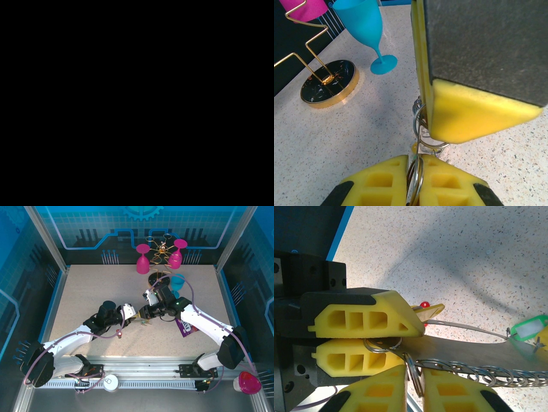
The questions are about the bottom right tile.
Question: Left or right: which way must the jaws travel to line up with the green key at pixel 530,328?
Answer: right

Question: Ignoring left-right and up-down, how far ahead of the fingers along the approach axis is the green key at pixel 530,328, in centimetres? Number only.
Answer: 11.3

